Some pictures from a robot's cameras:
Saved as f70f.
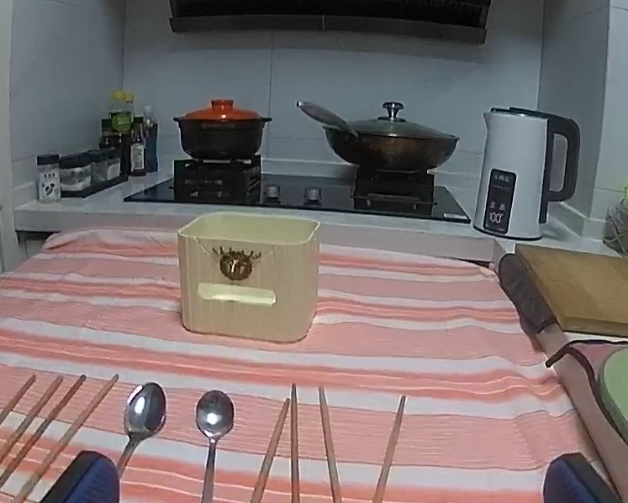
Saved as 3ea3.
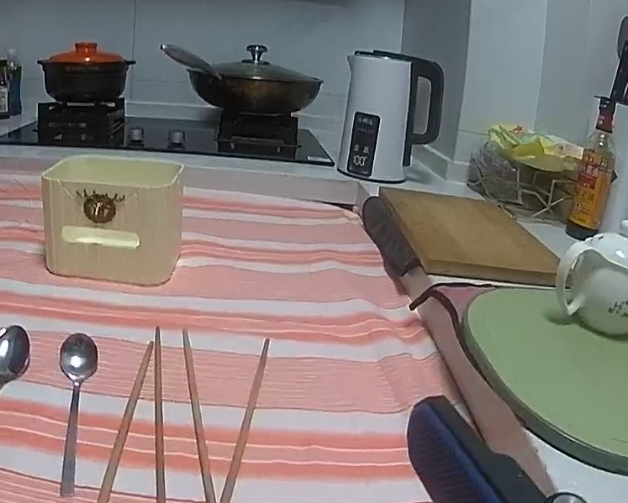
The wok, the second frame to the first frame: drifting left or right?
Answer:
right
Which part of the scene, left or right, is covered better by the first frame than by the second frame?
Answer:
left
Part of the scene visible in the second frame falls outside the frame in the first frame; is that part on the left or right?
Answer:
right
